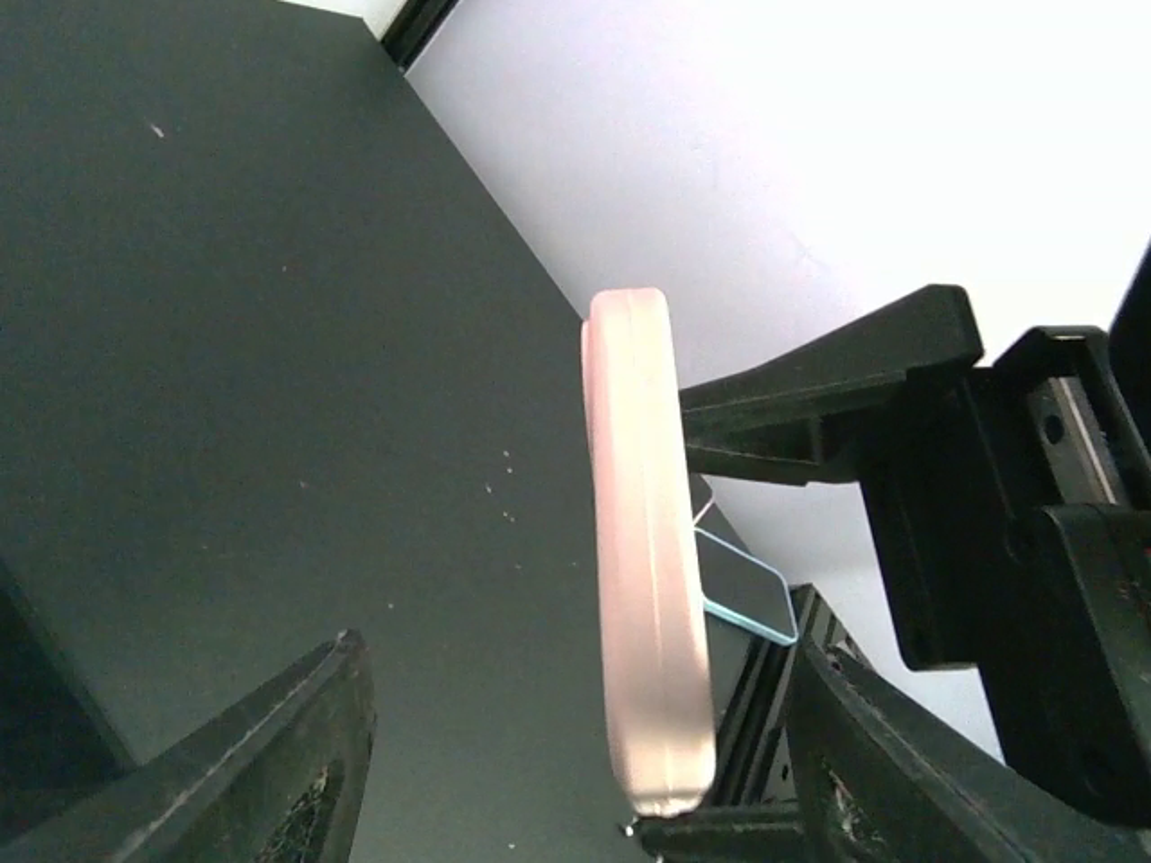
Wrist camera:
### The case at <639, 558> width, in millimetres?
I'd say 12mm.

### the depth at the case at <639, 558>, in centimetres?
The case at <639, 558> sits about 8.6cm away.

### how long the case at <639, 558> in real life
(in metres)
around 0.073m

